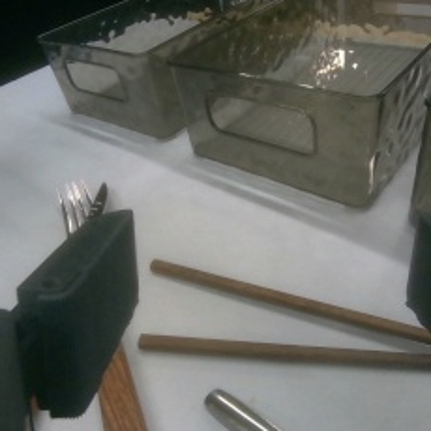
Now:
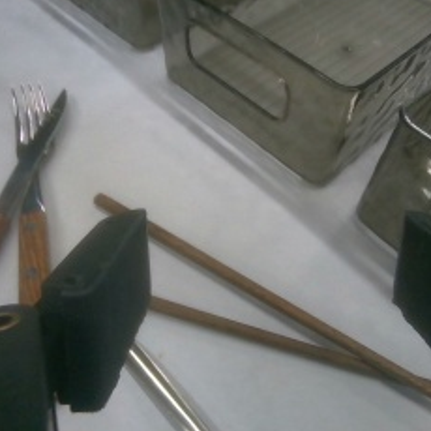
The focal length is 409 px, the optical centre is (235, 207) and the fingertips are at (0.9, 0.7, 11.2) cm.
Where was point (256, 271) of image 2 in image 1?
[327, 296]
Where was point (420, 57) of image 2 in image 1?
[423, 70]
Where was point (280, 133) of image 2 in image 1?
[313, 169]
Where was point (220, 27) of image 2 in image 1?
[237, 88]
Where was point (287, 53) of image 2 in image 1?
[303, 87]
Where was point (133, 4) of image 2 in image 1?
[153, 103]
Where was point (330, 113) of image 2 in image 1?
[358, 128]
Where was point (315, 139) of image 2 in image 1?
[349, 162]
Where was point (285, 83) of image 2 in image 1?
[308, 116]
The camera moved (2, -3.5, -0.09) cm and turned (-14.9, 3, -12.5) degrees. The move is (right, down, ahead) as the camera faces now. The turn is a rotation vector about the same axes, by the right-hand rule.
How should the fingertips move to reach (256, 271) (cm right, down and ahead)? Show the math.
Same point in image 1: (327, 296)
Lens distortion: small
Corrected for the turn = (327, 296) rotated by (14.9, -3, 12.5) degrees = (293, 204)
Shift in y = 204 - 271 = -67 px
Pixels from centre = 204 - 207 = -3 px
Depth = (focal length * move down - pixels from centre * move ahead) / shift = (409 * (-3.5) - (-3) * (-0.09)) / (-67) = (-1431.5 - 0.27) / (-67) = -1431.77 / (-67) = 21.4 cm
Right of the camera = (x - centre x) * depth / focal length = (256 - 235) * 21.4 / 409 = 1.1 cm
Down from the camera = (y - centre y) * depth / focal length = (271 - 207) * 21.4 / 409 = 3.3 cm
Offset = (right, down, depth) - fingertips = (1.1, 3.3, 21.4) - (0.9, 0.7, 11.2) = (0.2, 2.6, 10.2) cm
Between the fingers? no
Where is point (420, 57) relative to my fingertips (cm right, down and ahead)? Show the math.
Same point in image 1: (423, 70)
Lens distortion: small
Corrected for the turn = (423, 70) rotated by (14.9, -3, 12.5) degrees = (457, -7)
Shift in y = -7 - 57 = -64 px
Pixels from centre = -7 - 207 = -214 px
Depth = (focal length * move down - pixels from centre * move ahead) / shift = (409 * (-3.5) - (-214) * (-0.09)) / (-64) = (-1431.5 - 19.26) / (-64) = -1450.76 / (-64) = 22.7 cm
Right of the camera ≈ 10.4 cm
Down from the camera ≈ -8.5 cm
Offset = (right, down, depth) - fingertips = (10.4, -8.5, 22.7) - (0.9, 0.7, 11.2) = (9.5, -9.2, 11.5) cm
Between the fingers? no
